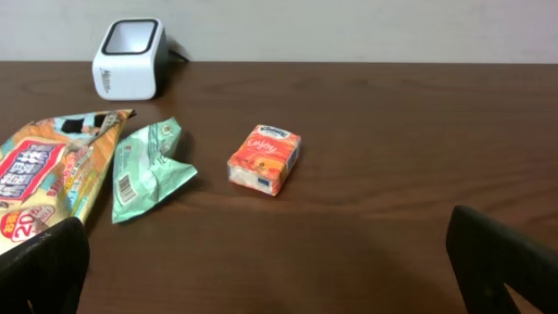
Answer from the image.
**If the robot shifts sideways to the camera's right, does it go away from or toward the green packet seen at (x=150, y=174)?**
Away from.

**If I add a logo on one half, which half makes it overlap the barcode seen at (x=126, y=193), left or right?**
Left.

